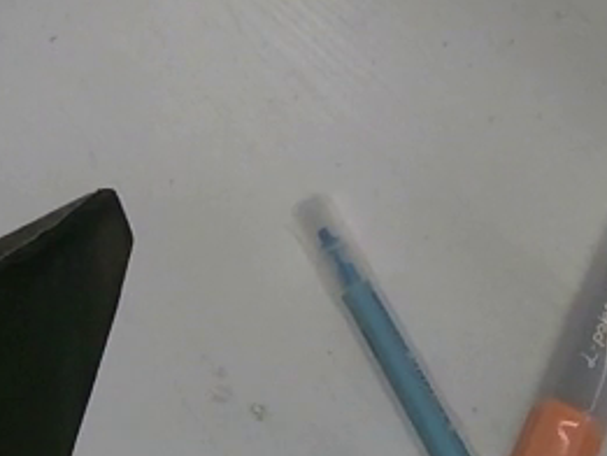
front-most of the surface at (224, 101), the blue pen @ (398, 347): The blue pen @ (398, 347)
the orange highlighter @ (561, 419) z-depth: 0.28 meters
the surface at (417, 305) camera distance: 0.32 meters
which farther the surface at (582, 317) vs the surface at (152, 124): The surface at (152, 124)
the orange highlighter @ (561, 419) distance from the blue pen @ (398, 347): 0.06 meters
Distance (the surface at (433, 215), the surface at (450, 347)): 0.05 meters
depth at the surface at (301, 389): 0.32 meters
